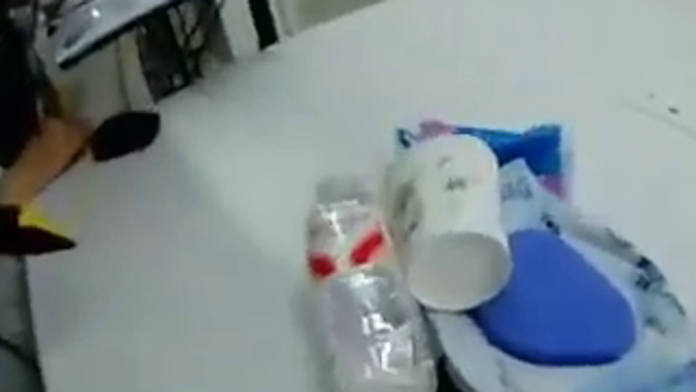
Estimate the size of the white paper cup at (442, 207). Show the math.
Real size ≈ 10.0 cm
Edges: (433, 136), (455, 310)
Apparent size = √((455 − 433)² + (310 − 136)²) = 175 px
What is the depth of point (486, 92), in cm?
45.7
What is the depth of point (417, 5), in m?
0.683
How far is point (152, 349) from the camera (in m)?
0.269
